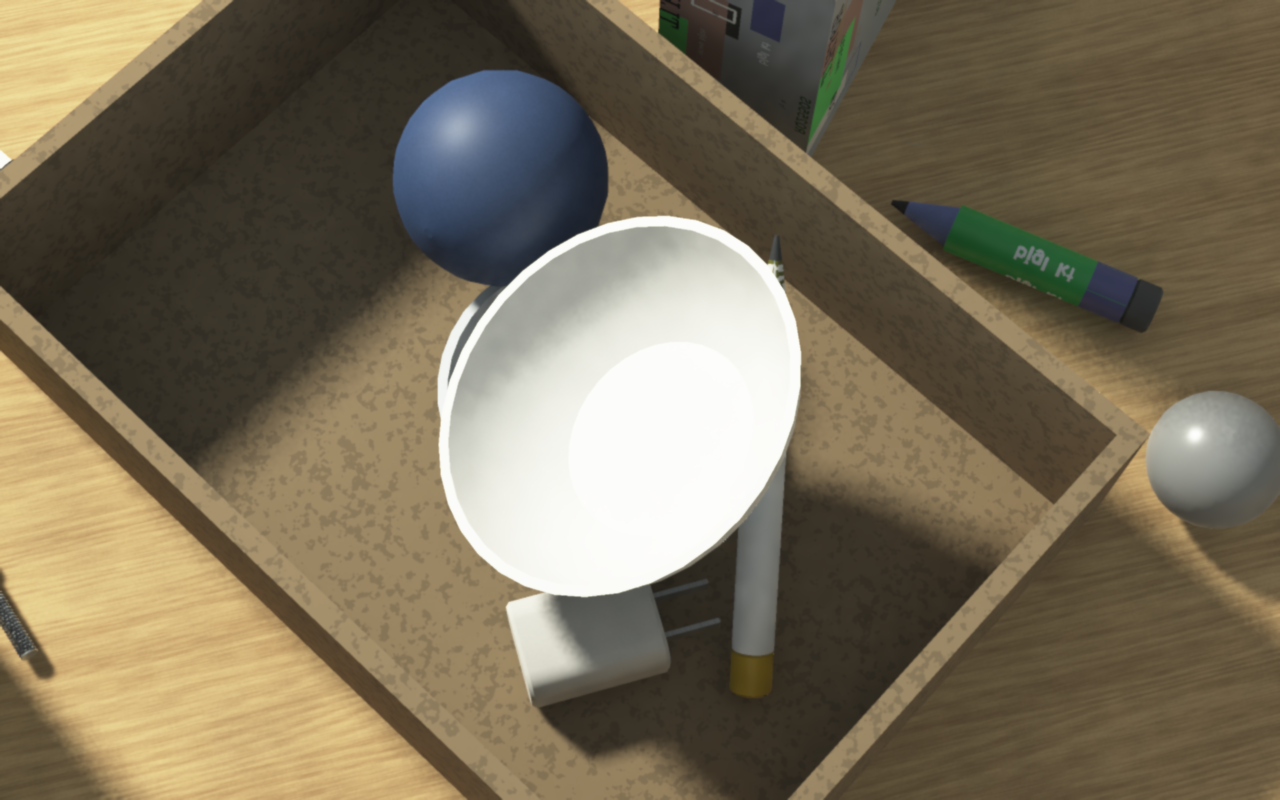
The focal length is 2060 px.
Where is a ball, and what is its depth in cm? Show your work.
Position in the image: (1215, 459)
Edges: (1213, 391), (1213, 528)
Size in the image = 528 - 391 = 137 px
True size ≈ 4.2 cm
Distance from the camera = focal length × true size / size in the image = 2060 × 4.2 / 137 = 63.2 cm
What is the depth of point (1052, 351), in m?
0.676
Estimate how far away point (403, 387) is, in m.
0.664
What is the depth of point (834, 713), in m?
0.628
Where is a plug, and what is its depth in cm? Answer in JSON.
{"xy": [593, 640], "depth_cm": 61.2}
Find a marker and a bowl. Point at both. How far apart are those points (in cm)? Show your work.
Marker: at (1038, 263), depth ≈ 67.0 cm
Bowl: at (621, 407), depth ≈ 61.5 cm
Offset in the image plane ≈ 14.3 cm
Depth offset = 67.0 - 61.5 = 5.5 cm
Distance = √(offset in the image plane² + depth offset²) = √(14.3² + 5.5²) = 15.3 cm
